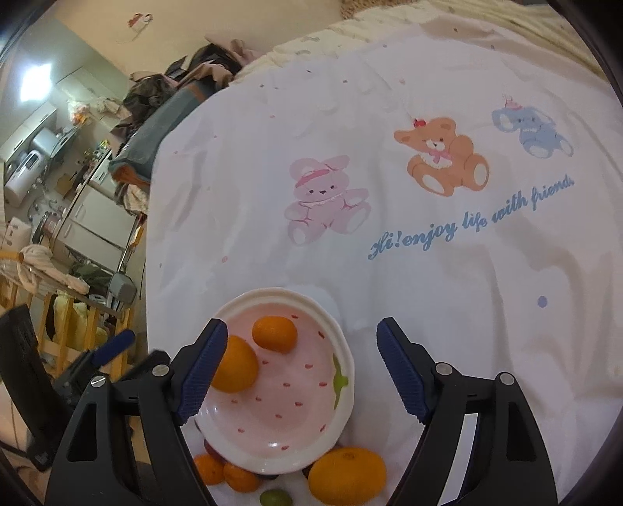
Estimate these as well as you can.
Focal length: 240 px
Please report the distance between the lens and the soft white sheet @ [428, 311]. Looks like 18.0 centimeters.
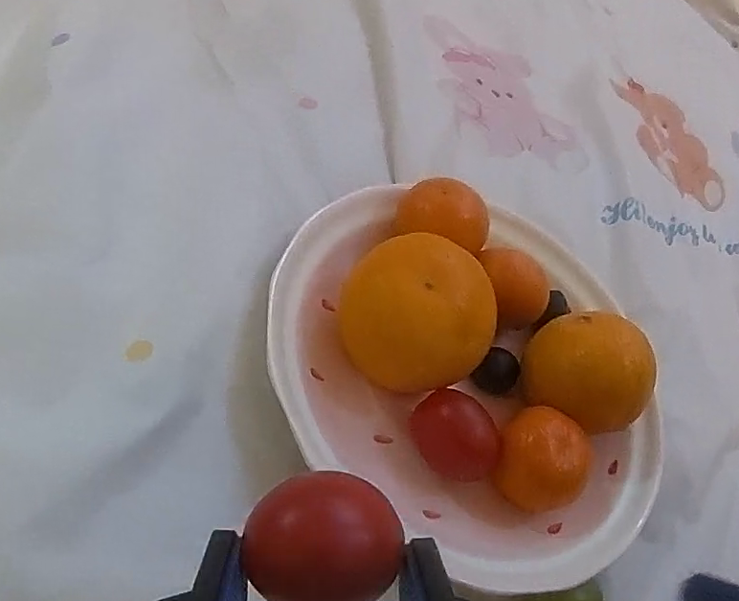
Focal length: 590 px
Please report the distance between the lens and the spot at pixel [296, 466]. Looks like 20.7 centimeters.
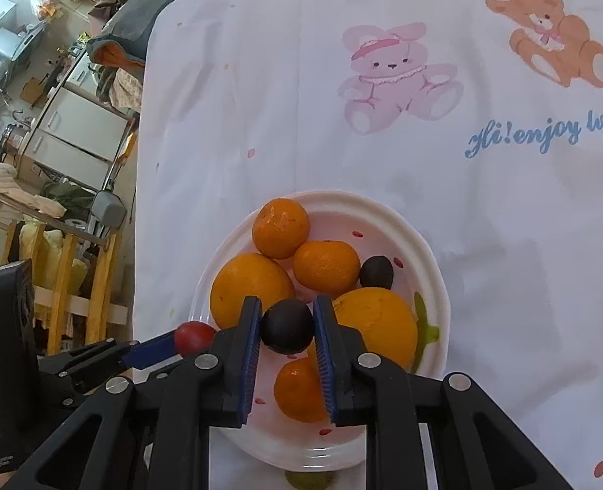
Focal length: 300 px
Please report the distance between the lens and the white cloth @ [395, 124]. Looks like 21.3 centimeters.
